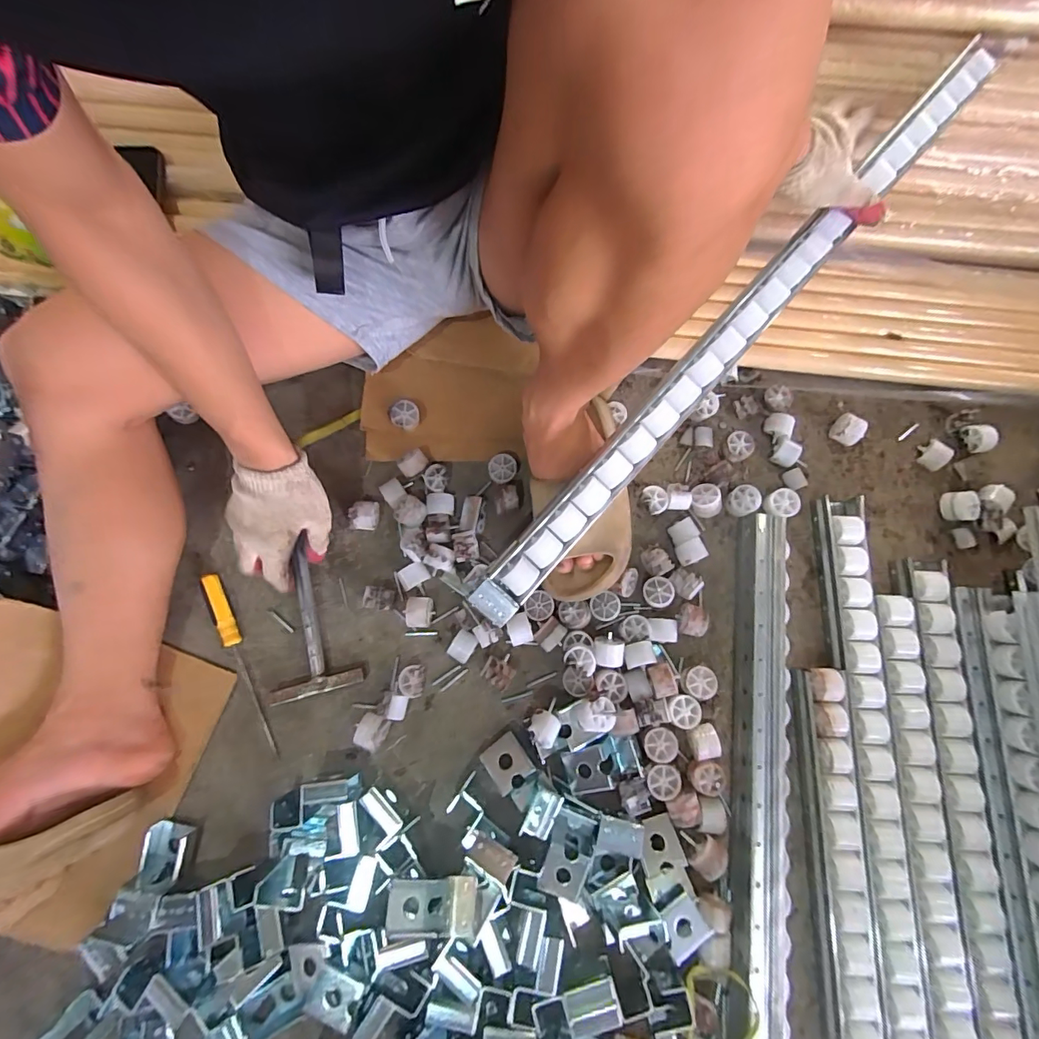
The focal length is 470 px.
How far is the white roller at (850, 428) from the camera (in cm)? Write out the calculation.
Opposite edges: (833, 422), (863, 438)
Real size ~ 4.3 cm
Apparent size = sqrt((863 - 833)**2 + (438 - 422)**2) = 34 px
Distance from the camera = focal length * real size / apparent size = 470 * 4.3 / 34 = 59.4 cm
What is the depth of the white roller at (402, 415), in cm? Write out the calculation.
Opposite edges: (388, 415), (420, 415)
Real size ~ 4.1 cm
Apparent size = 420 - 388 = 32 px
Distance from the camera = focal length * real size / apparent size = 470 * 4.1 / 32 = 60.2 cm
